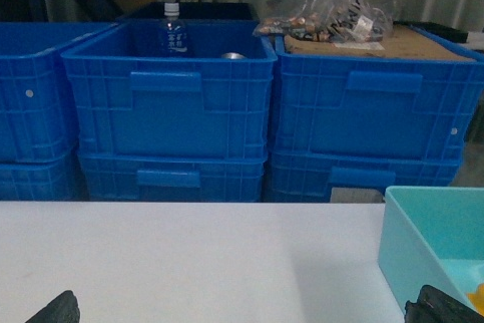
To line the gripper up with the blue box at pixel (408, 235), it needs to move 18.8 centimetres to the right.
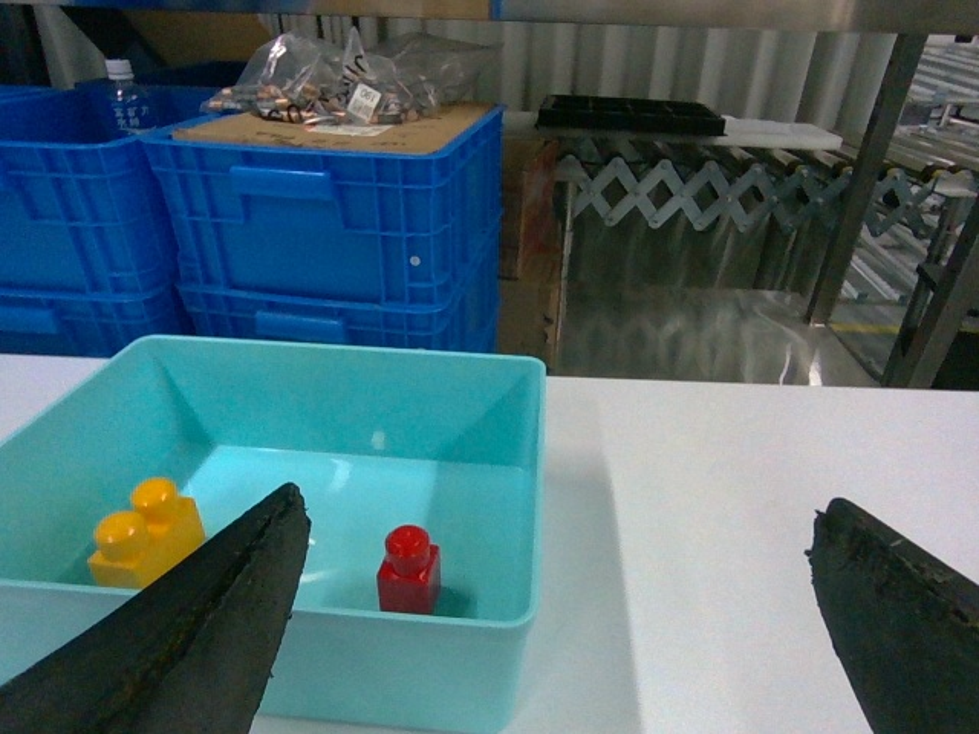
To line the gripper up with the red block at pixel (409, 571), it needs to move 6.2 centimetres to the left.
